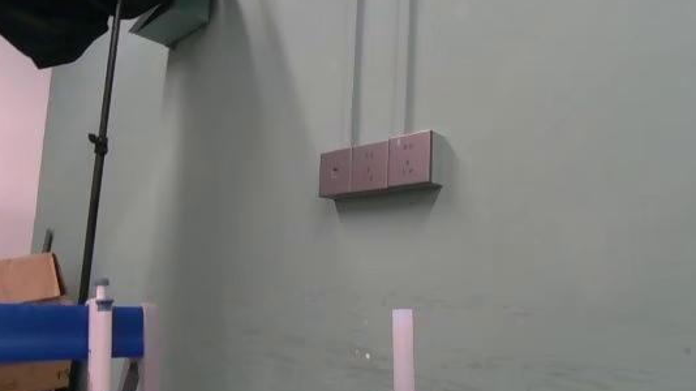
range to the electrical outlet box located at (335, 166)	0.974 metres
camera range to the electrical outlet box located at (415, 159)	0.844 metres
